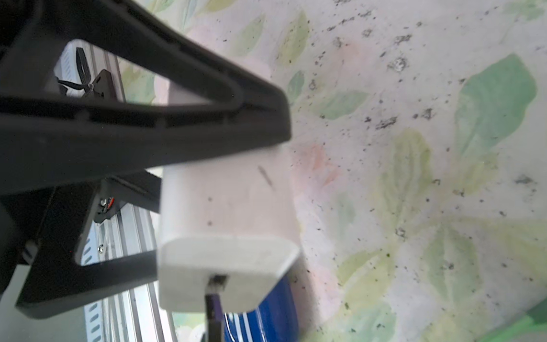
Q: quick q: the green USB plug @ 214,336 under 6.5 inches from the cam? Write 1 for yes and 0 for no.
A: 1
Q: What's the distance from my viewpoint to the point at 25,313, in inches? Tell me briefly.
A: About 3.6 inches from the camera.
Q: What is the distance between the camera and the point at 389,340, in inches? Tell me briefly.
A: That's 7.3 inches.
